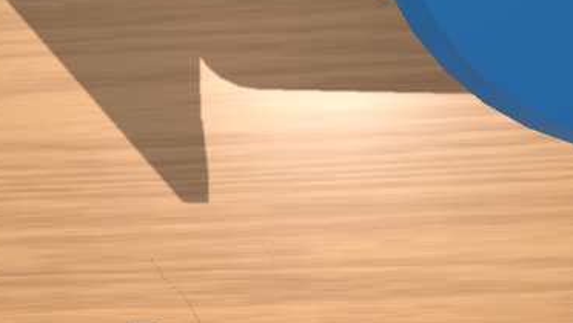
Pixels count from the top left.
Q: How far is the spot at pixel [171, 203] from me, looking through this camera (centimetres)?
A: 16.1 cm.
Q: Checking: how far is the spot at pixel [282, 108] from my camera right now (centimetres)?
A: 14.6 cm.
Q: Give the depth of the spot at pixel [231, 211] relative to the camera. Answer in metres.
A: 0.161 m.
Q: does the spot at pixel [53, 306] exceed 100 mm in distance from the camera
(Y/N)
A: Y.
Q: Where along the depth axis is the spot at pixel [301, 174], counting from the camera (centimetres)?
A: 15.4 cm.
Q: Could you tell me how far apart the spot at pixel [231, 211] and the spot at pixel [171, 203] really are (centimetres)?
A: 1.2 cm.
